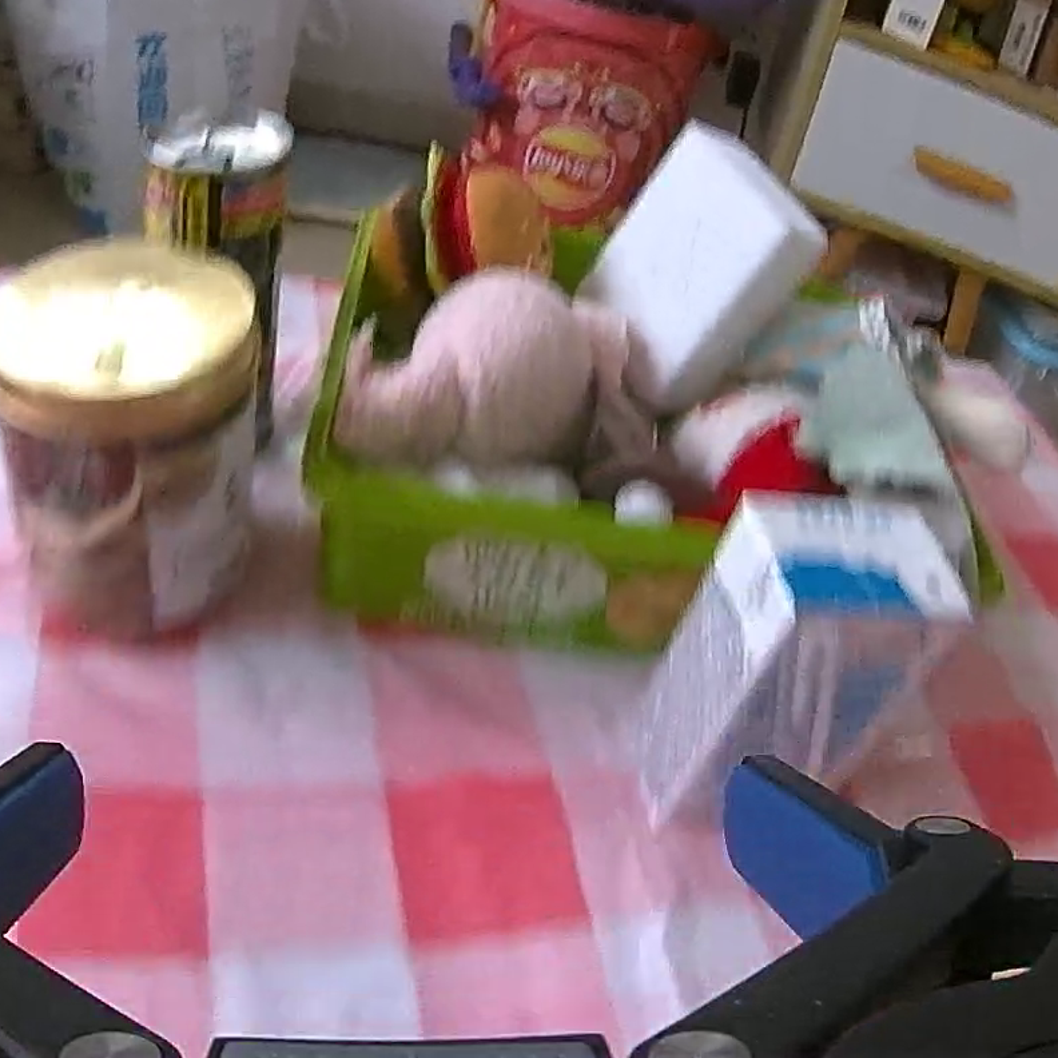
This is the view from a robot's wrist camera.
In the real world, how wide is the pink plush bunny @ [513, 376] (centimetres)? 6.8 cm
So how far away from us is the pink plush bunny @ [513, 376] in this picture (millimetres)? 316 mm
